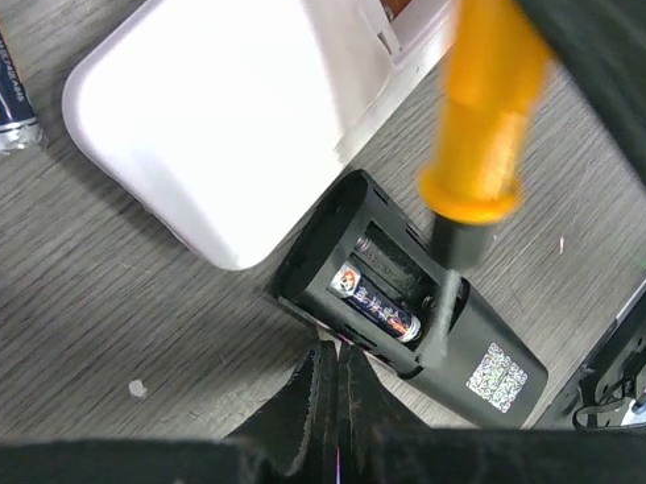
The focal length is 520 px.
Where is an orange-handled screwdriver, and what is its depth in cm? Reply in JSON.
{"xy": [496, 69], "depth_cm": 7.0}
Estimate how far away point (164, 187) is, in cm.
9.1
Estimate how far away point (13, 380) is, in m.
0.101
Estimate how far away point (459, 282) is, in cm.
16.8
